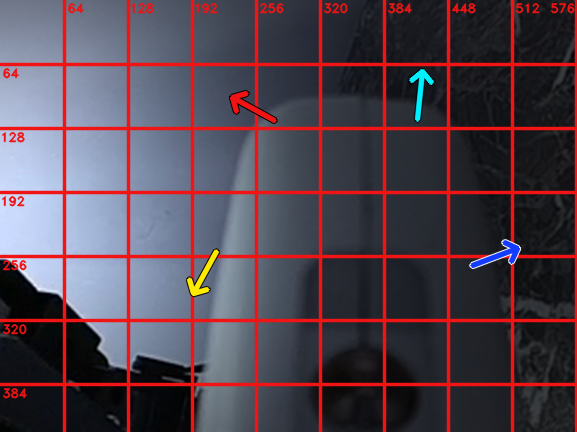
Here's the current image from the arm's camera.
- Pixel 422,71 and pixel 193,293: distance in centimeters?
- Just about 42.5 centimetres.
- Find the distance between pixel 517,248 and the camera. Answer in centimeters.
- Its depth is about 25.6 centimetres.
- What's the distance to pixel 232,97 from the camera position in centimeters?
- The depth is 69.8 centimetres.
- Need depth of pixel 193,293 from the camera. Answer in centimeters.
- Maybe 75.3 centimetres.
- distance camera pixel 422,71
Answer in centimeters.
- About 42.0 centimetres from the camera.
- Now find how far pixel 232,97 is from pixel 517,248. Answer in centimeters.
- Close to 48.6 centimetres.
